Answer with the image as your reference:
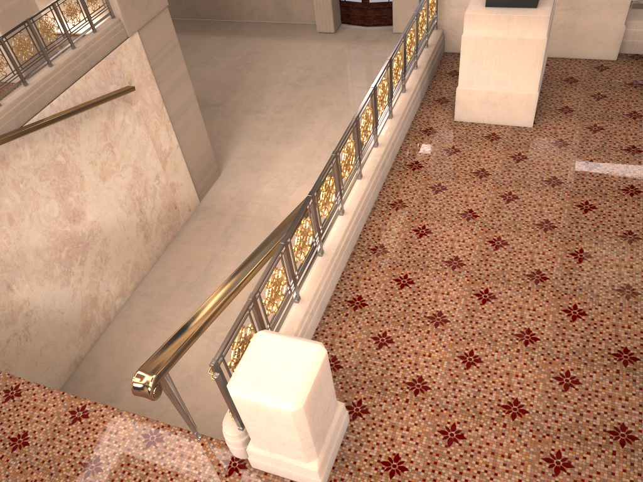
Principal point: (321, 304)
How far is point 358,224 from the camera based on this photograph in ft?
13.9

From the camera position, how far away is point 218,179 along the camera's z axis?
1016 cm

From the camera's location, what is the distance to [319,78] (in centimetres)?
1216

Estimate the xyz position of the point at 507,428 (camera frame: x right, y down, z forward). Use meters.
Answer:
(1.05, 0.70, 3.13)

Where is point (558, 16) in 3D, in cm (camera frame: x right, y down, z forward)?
(233, -283, 543)

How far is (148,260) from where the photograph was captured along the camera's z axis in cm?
870

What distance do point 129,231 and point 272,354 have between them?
244 inches

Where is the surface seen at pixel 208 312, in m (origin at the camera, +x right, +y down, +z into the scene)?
(-0.64, 0.05, 3.11)

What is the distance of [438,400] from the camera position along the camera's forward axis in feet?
10.8

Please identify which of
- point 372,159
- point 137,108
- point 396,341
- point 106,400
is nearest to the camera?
point 396,341

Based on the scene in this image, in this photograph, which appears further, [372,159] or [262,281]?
[372,159]

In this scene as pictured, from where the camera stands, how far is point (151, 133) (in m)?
8.17

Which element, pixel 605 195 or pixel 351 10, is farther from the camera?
pixel 351 10

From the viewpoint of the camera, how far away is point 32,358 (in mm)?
6901

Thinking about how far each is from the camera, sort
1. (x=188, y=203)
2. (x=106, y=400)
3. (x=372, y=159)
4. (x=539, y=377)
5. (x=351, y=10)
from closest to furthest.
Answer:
1. (x=539, y=377)
2. (x=372, y=159)
3. (x=106, y=400)
4. (x=188, y=203)
5. (x=351, y=10)

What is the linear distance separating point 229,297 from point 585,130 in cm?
360

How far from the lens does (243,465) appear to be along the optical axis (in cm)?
318

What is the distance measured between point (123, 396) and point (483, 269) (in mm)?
5210

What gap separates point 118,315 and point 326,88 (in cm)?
677

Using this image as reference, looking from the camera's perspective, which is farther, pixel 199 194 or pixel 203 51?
pixel 203 51

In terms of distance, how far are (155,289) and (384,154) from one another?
5043 mm

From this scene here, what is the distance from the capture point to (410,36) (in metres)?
4.97

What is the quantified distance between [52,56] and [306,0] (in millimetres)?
9006
